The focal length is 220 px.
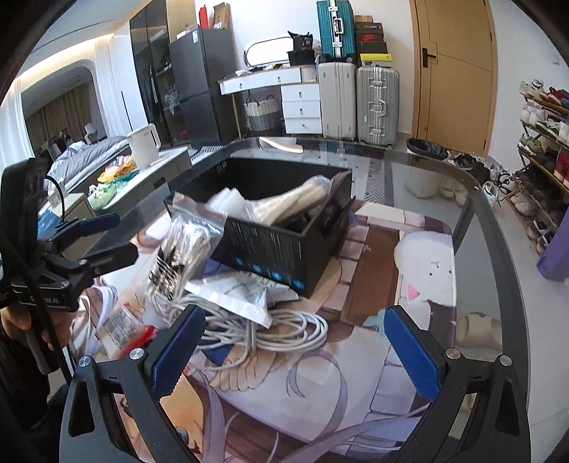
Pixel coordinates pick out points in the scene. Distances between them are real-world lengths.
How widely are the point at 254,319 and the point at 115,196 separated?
100.7 centimetres

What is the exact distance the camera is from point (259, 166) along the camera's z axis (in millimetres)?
262

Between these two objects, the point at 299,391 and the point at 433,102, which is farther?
the point at 433,102

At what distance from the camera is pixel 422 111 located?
159.2 centimetres

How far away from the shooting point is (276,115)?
183.2 cm

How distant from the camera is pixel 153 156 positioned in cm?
92.2

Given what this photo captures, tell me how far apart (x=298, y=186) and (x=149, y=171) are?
3.231ft

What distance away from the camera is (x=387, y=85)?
1211 mm

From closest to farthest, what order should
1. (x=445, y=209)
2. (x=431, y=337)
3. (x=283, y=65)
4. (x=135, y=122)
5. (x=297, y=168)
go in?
1. (x=431, y=337)
2. (x=297, y=168)
3. (x=445, y=209)
4. (x=283, y=65)
5. (x=135, y=122)

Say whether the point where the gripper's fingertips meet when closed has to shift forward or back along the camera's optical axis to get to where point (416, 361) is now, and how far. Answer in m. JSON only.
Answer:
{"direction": "back", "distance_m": 0.060}

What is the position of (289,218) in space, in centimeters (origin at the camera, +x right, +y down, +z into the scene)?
(-0.4, -2.2, 17.2)

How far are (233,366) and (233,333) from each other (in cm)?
2.8

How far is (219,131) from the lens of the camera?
1.976 meters

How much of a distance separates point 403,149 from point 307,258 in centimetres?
194.3

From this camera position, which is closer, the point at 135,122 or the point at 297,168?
the point at 297,168

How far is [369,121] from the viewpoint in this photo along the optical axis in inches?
58.79

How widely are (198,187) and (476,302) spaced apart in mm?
346

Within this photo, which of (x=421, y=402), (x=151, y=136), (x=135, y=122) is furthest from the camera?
(x=135, y=122)

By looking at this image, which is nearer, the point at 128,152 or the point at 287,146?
the point at 287,146

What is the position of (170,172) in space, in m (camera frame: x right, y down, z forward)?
(-0.635, -0.375, 0.935)

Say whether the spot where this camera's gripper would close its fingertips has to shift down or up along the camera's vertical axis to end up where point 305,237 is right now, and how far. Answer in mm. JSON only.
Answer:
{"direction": "up", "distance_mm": 43}

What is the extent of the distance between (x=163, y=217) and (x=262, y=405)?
32.5 cm

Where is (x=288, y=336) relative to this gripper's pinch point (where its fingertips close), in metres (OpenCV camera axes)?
(-0.006, 0.032, 0.028)

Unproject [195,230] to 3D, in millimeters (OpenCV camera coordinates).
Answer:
(-84, -14, 171)

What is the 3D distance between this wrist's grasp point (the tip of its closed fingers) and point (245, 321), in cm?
5.0

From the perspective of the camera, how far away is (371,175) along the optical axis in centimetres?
39.7

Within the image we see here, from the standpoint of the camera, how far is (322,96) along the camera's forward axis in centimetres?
147.9
